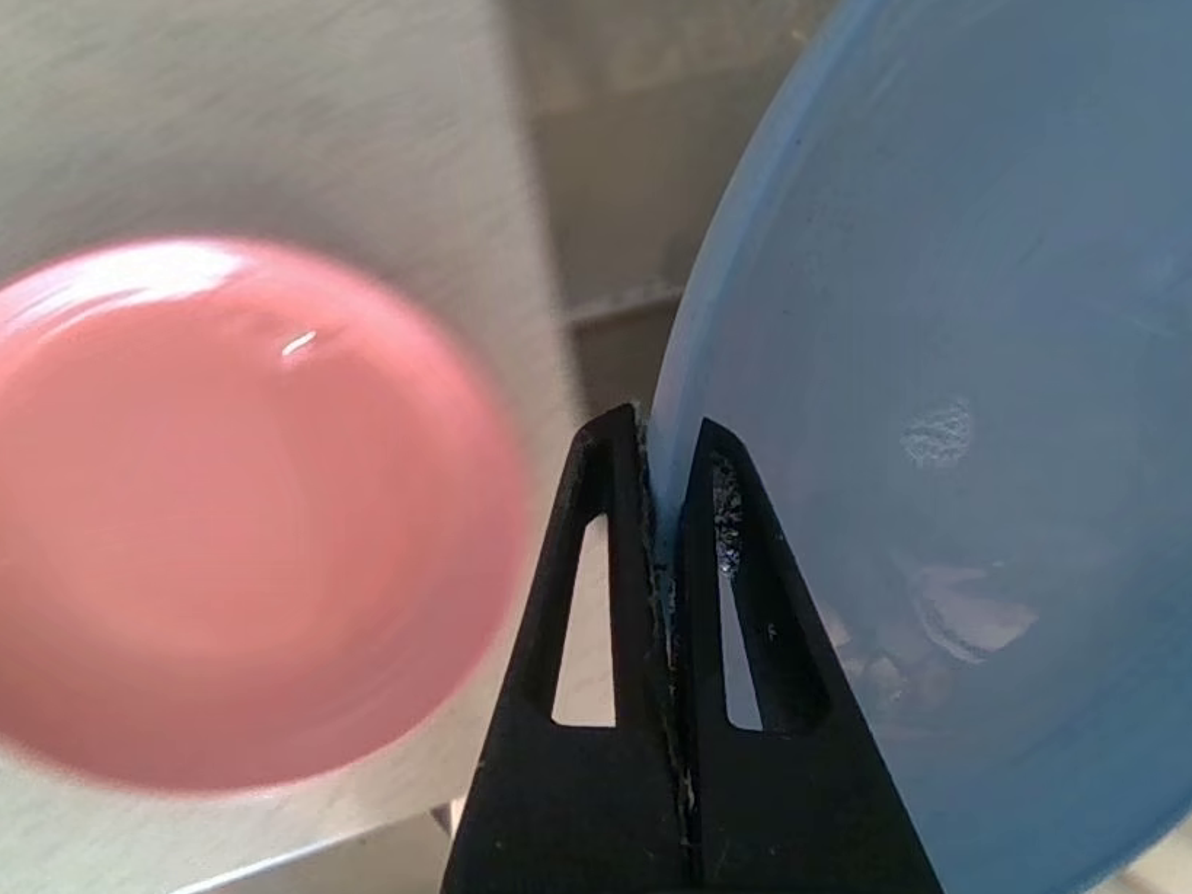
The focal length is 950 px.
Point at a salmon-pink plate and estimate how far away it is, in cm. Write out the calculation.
Position in the image: (187, 507)
Opposite edges: (196, 239), (196, 792)
Size in pixels = 792 - 239 = 553 px
Actual size ~ 18.1 cm
Depth = focal length * actual size / size in pixels = 950 * 18.1 / 553 = 31.1 cm
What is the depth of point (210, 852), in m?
0.37
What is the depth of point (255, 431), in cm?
31.1
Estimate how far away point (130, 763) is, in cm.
31.1
